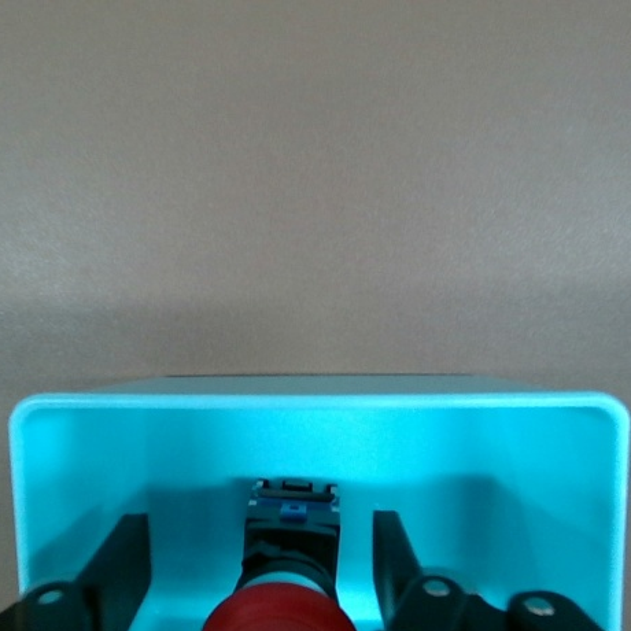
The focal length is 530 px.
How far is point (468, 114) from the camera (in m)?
0.182
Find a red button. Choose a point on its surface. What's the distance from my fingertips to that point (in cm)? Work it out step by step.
Where the fingertips would meet: at (261, 536), depth ≈ 16.4 cm
Red button: at (280, 624), depth ≈ 11.6 cm
Ahead = object depth − fingertip depth = 11.6 − 16.4 = -4.8 cm
Right of the fingertips ≈ 0.7 cm
Down from the fingertips ≈ 0.1 cm
Total distance = √(ahead² + right² + down²) = √((-4.8)² + 0.7² + 0.1²) = 4.9 cm
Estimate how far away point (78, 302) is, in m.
0.192
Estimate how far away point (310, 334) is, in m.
0.190
